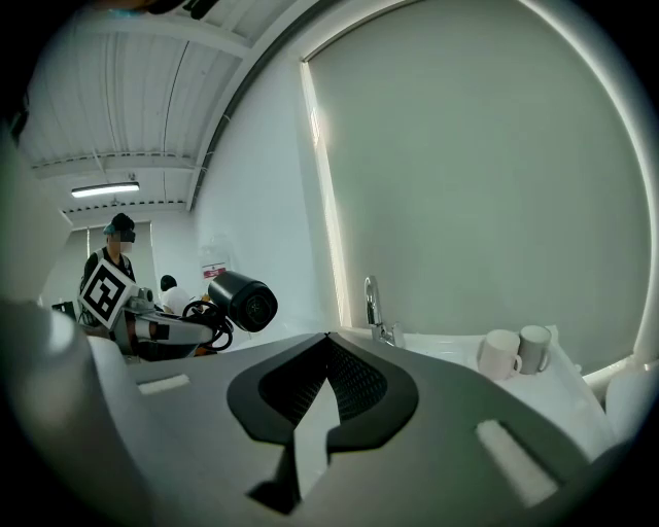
The depth of the faucet near (373, 309) is 0.268 m.
As for the black hair dryer near (244, 301) and the surface at (194, 227), the farther away is the surface at (194, 227).
A string stretched from the faucet near (373, 309) to the black hair dryer near (244, 301) would measure 0.210 m.
The Euclidean distance from the surface at (386, 303) to the surface at (430, 176) measures 0.478 m.
